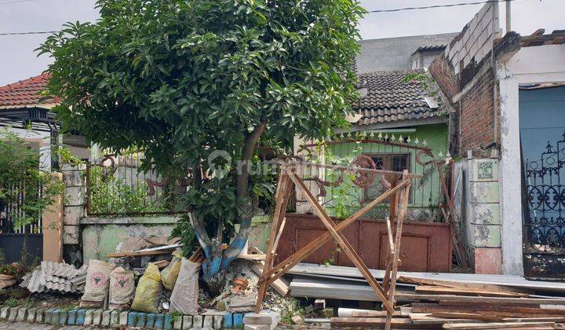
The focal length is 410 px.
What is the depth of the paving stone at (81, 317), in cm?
519.9
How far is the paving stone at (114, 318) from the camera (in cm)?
508.2
